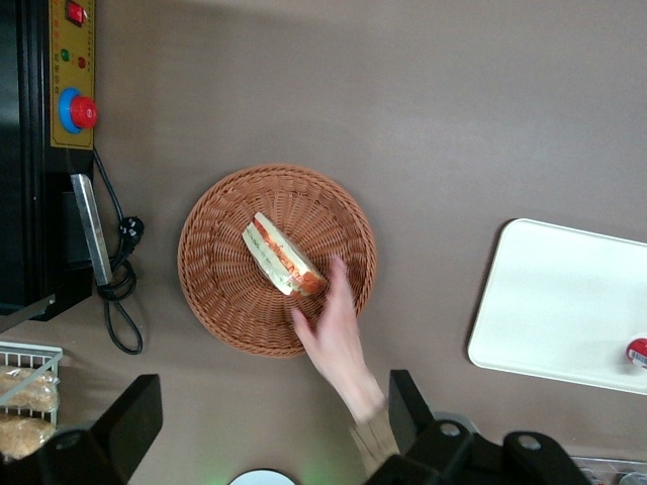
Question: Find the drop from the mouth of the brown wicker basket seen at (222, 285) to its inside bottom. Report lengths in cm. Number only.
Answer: 4.5

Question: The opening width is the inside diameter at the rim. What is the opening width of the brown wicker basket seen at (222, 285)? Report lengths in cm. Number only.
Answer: 27.3

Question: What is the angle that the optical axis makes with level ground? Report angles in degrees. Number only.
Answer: 79

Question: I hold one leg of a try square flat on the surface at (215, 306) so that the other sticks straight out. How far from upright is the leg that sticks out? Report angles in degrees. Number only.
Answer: 57

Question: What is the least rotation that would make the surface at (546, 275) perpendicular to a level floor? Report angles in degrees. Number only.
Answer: 90

